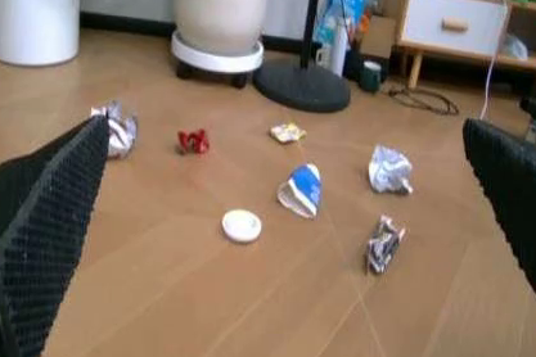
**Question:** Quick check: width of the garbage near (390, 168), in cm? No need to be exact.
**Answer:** around 12 cm

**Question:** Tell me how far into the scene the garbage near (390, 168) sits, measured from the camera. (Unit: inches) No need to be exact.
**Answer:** around 48 in

